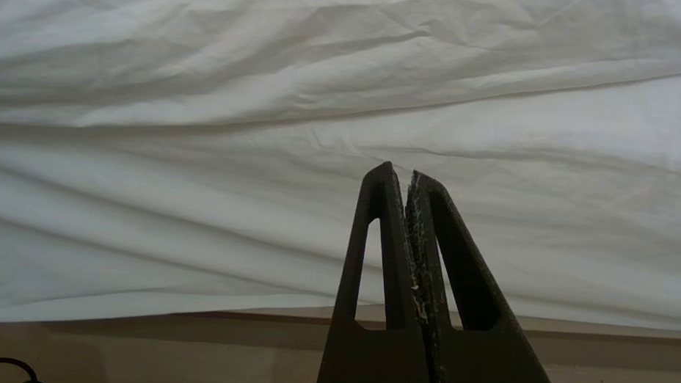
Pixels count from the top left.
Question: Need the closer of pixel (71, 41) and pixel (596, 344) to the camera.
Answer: pixel (71, 41)

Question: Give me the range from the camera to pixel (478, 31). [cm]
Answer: 30.1

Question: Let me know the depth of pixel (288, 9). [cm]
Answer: 29.3

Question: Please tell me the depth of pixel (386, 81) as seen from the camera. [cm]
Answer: 31.2

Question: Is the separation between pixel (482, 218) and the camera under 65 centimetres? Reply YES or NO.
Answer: YES

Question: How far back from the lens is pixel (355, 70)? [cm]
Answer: 31.3

